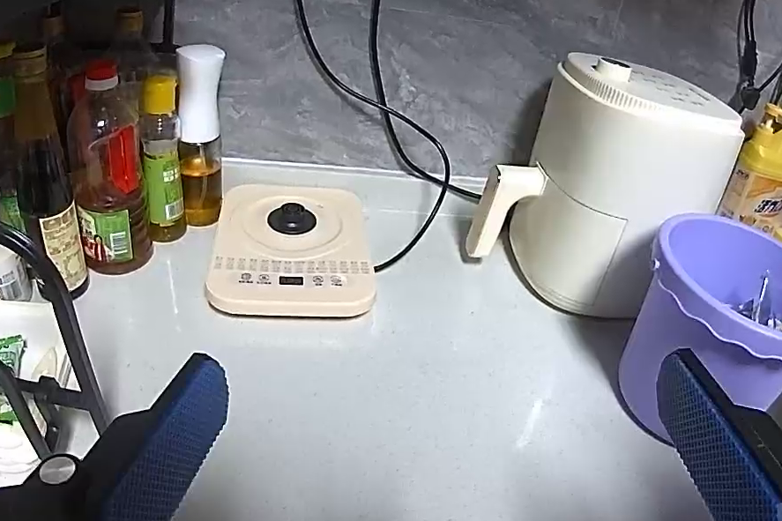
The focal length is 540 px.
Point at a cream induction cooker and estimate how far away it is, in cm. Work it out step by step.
Pixel: (290, 250)
Edges: (214, 248), (370, 253)
Span in the image = √((370 - 214)² + (253 - 248)²) = 156 px
True span ≈ 16.8 cm
Distance = focal length × true span / span in the image = 540 × 16.8 / 156 = 58.2 cm
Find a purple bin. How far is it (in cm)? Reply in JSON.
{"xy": [711, 263], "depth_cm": 50.9}
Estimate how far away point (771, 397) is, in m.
0.39
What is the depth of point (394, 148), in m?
0.70
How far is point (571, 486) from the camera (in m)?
0.39
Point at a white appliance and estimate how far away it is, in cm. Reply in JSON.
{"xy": [633, 147], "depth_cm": 49.1}
